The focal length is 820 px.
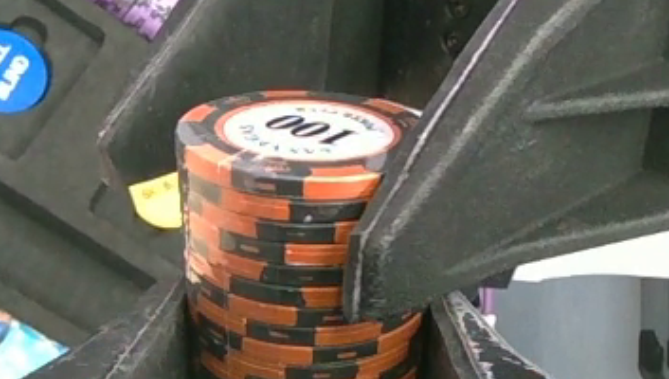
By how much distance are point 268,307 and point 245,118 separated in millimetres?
30

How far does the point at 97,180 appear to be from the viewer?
42.1cm

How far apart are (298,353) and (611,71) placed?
6.9cm

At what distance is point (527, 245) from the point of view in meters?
0.125

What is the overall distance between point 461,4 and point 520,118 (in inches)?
2.54

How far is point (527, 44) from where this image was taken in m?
0.113

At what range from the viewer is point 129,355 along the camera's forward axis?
4.08 inches

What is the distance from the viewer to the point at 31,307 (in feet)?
1.254

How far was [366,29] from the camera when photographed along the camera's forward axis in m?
0.177

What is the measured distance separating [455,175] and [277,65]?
6.1cm

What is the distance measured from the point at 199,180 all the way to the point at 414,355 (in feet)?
0.140

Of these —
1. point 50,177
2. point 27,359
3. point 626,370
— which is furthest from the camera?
point 626,370

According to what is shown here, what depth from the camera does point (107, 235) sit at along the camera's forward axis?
41.4cm

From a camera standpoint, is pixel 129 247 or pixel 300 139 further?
pixel 129 247

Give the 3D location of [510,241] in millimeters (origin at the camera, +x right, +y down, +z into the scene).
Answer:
(27, 8, 125)

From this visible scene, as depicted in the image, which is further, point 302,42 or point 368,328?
point 302,42

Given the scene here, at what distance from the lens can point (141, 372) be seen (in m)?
0.101

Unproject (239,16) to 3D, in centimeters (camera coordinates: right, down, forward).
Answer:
(-1.7, -3.2, 15.1)

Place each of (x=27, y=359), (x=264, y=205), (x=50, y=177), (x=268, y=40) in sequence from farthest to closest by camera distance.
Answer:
1. (x=50, y=177)
2. (x=27, y=359)
3. (x=268, y=40)
4. (x=264, y=205)

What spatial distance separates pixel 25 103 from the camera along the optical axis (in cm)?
42.6

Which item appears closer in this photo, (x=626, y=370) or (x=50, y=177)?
(x=50, y=177)

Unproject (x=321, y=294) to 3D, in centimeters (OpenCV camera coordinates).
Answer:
(-0.2, 1.5, 11.6)

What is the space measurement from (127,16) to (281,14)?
1.046 feet
